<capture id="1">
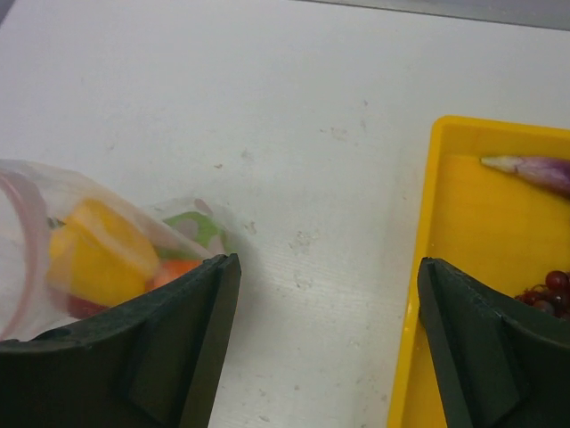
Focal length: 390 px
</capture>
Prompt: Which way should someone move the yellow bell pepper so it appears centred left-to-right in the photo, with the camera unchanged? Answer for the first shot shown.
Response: right

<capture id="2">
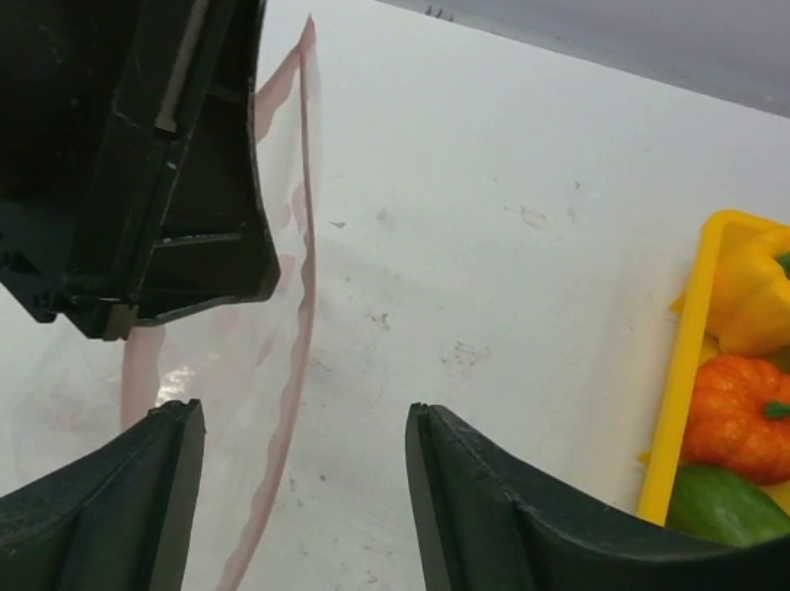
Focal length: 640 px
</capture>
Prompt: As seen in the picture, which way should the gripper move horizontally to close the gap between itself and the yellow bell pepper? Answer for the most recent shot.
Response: right

